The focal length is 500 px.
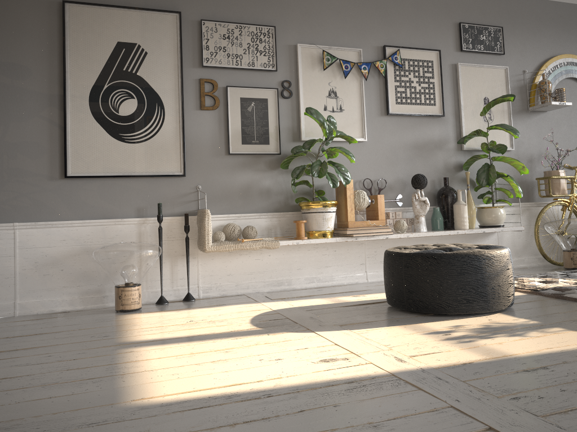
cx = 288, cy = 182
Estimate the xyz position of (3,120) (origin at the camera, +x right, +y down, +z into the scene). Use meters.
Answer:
(-1.88, -0.41, 3.29)

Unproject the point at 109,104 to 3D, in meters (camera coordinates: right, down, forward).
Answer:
(-1.26, -0.54, 3.50)

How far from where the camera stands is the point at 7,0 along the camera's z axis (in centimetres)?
336

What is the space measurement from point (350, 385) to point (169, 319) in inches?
59.2

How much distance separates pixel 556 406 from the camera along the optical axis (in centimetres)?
140

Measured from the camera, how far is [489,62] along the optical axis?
4.70 m

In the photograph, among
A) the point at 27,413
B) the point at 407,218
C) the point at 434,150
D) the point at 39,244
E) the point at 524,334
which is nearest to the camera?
the point at 27,413

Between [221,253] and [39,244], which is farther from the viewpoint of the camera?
[221,253]

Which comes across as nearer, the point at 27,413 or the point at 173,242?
the point at 27,413

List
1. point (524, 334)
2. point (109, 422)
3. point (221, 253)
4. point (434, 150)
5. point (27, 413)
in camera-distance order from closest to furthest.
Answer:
point (109, 422) < point (27, 413) < point (524, 334) < point (221, 253) < point (434, 150)

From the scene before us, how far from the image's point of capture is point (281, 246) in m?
3.87

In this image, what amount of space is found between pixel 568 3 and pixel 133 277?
496 cm

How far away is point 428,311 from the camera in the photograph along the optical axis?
105 inches

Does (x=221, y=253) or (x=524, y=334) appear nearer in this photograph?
(x=524, y=334)

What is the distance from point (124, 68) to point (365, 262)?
2395 millimetres

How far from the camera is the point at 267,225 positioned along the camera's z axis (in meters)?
3.84

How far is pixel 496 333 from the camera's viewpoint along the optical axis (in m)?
2.24

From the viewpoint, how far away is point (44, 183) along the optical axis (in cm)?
335

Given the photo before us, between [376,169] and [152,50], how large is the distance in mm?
2010

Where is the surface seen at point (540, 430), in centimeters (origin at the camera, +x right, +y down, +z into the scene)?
(64, 63, 126)

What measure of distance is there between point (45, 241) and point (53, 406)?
78.0 inches

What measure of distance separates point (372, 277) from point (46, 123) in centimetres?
271

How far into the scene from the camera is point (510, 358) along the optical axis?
187cm
